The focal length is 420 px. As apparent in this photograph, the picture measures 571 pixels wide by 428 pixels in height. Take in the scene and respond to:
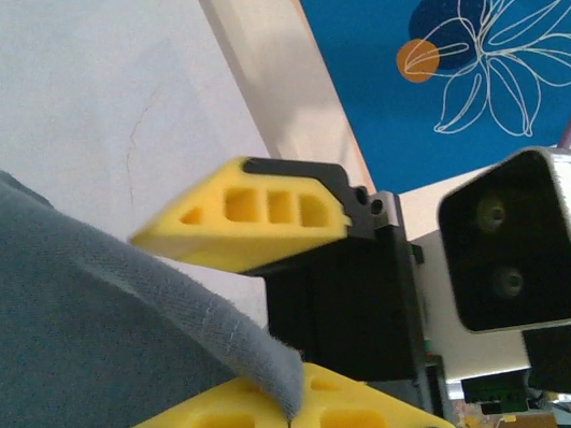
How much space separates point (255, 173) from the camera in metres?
0.130

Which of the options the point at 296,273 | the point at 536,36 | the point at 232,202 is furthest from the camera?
the point at 536,36

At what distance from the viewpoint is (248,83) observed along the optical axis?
0.739 m

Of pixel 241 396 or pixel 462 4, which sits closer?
pixel 241 396

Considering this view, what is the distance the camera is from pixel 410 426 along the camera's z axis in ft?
0.208

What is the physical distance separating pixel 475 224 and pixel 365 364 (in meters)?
0.061

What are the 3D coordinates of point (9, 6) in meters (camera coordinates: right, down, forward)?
(-0.246, -0.184, 0.379)

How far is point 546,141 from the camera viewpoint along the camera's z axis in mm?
607

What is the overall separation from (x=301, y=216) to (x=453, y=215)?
49 millimetres

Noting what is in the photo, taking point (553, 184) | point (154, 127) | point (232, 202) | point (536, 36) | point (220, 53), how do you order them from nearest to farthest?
point (553, 184) < point (232, 202) < point (154, 127) < point (536, 36) < point (220, 53)

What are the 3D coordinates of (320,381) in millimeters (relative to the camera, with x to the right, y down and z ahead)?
(7, 32, 81)

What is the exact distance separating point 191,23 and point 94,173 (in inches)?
12.91

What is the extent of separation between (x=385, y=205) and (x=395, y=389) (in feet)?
0.214

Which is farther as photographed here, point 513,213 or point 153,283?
point 513,213

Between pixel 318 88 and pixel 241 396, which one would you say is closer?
pixel 241 396

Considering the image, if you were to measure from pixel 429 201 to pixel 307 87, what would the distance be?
277 mm

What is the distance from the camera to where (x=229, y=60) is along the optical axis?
700 millimetres

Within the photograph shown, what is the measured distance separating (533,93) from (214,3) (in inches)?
20.20

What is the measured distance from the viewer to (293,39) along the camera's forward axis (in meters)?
0.688

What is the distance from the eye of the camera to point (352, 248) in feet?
0.510

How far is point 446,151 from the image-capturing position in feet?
2.169

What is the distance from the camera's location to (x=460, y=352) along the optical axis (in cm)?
15.5

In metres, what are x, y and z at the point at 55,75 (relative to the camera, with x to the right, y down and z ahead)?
(-0.216, -0.130, 0.398)
